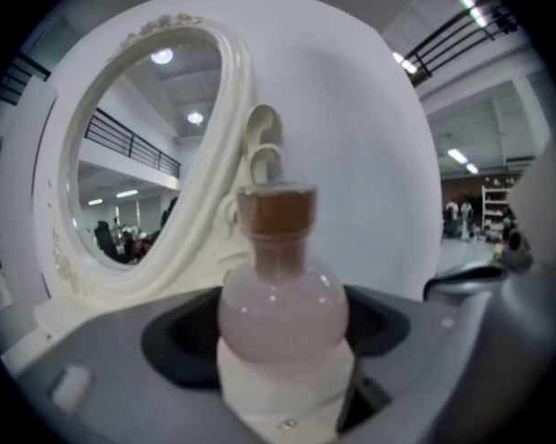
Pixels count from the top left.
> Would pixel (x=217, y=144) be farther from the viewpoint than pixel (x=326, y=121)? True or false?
false
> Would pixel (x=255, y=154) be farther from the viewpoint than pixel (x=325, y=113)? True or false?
false
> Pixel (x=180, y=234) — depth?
143 mm
